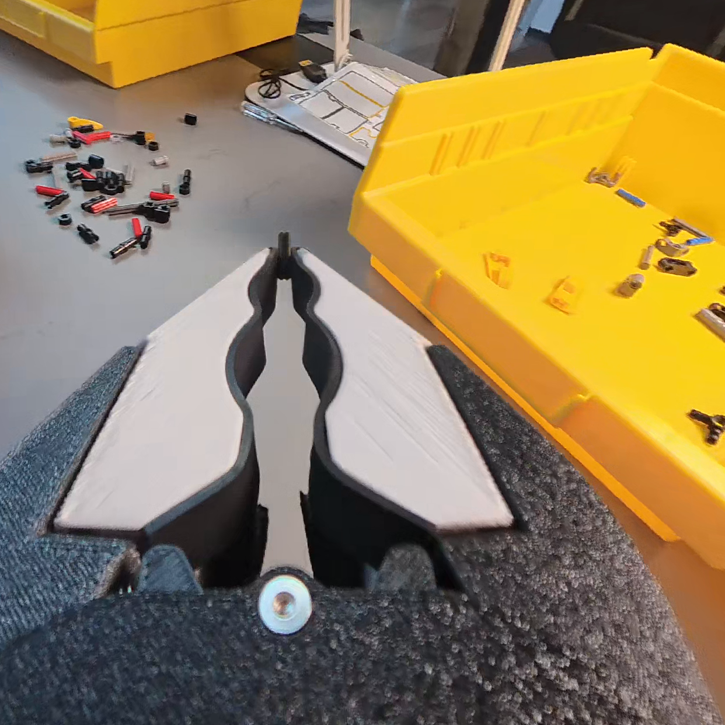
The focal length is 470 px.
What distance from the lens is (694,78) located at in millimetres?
353

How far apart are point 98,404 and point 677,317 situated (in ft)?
1.094

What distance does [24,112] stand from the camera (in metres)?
0.300

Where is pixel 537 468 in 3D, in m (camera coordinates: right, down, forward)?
(0.025, 0.015, 0.079)

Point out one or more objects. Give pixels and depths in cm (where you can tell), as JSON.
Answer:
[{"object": "small black pin", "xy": [283, 242]}, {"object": "yellow bin", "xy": [488, 347], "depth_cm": 21.6}]

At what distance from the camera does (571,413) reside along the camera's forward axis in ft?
0.657

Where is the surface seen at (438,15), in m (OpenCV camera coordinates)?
(0.529, -2.523, 3.204)

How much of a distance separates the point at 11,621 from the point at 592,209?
418mm

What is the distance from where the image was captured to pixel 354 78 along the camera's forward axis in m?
0.403

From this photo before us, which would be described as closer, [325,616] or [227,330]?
[325,616]

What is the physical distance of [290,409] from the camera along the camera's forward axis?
0.212 meters

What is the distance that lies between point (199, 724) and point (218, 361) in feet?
0.182

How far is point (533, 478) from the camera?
7.7 cm

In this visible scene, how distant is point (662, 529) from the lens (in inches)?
8.57

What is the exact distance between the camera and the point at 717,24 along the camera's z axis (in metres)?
1.723

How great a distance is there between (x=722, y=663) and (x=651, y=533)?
42 mm
